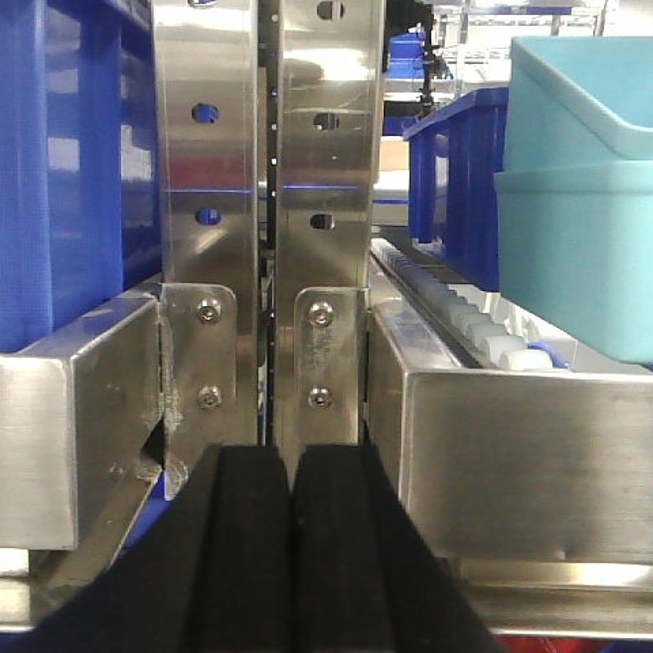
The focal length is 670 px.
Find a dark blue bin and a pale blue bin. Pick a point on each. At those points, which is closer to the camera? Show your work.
Dark blue bin: pixel (456, 218), depth ≈ 64.4 cm
Pale blue bin: pixel (614, 182), depth ≈ 32.2 cm
Depths: 32.2 < 64.4
Closer: pale blue bin
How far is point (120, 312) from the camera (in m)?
0.31
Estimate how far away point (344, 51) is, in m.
0.31
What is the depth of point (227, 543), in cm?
8.7
